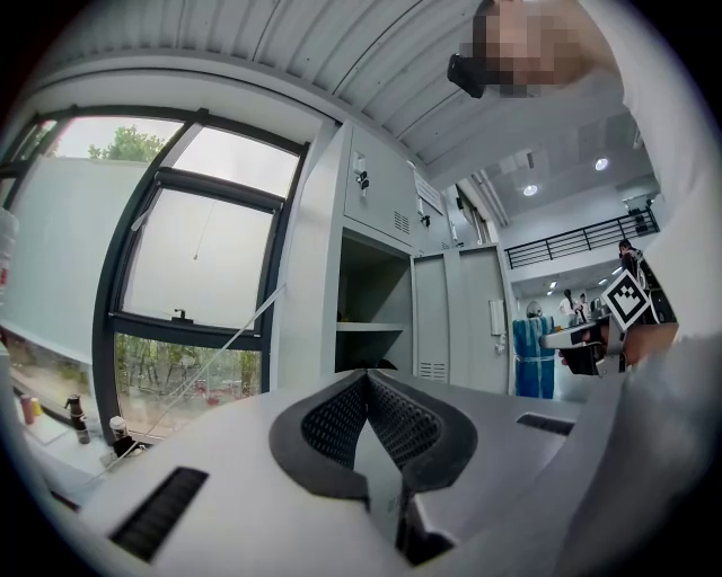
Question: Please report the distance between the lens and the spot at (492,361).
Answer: It's about 13.4 inches away.

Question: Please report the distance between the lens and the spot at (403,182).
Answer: It's about 22.5 inches away.

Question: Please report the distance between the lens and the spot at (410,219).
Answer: It's about 21.3 inches away.

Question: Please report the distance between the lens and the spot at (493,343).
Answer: It's about 13.7 inches away.

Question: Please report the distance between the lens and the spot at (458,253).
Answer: It's about 17.0 inches away.

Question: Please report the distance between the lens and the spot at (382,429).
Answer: It's about 3.3 inches away.

